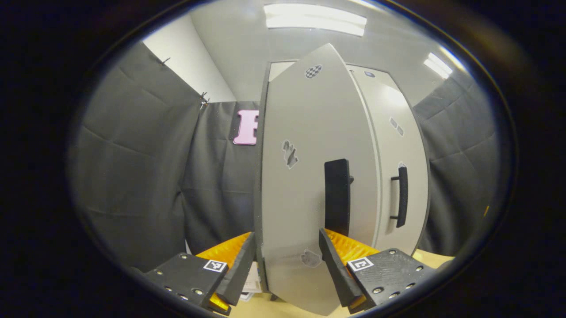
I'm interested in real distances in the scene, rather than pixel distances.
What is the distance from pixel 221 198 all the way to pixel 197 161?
1.077ft

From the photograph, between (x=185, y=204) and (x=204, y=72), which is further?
(x=204, y=72)

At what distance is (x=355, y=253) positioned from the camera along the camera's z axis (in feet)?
0.263

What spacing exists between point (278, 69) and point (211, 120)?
0.779m

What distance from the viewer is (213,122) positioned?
3.184 ft

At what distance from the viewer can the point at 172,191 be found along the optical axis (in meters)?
0.663

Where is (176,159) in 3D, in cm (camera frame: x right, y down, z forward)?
(-70.3, -1.0, 73.4)

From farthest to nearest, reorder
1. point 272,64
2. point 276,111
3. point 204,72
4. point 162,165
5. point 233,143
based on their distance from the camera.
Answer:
point 204,72 > point 233,143 > point 162,165 > point 272,64 > point 276,111

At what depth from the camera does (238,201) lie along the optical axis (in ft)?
2.643

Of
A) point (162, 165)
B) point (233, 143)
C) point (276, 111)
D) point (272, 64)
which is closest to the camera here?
point (276, 111)

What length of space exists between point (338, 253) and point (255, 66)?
99.64 inches

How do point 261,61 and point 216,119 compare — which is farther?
point 261,61

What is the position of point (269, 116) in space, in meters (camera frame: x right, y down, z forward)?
(-0.038, -0.137, 0.367)

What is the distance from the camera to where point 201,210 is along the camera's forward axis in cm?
74.3

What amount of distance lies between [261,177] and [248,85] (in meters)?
2.580

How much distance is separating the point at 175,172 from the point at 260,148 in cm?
73.6

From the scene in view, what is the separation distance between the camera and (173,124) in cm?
70.9

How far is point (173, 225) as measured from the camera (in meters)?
0.583

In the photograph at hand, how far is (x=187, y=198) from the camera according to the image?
0.744 m

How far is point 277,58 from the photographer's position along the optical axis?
159.6cm

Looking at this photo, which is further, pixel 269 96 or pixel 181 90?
pixel 181 90

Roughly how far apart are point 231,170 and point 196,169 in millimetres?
254

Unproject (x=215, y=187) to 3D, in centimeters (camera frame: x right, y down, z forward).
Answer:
(-43.3, 18.8, 81.4)
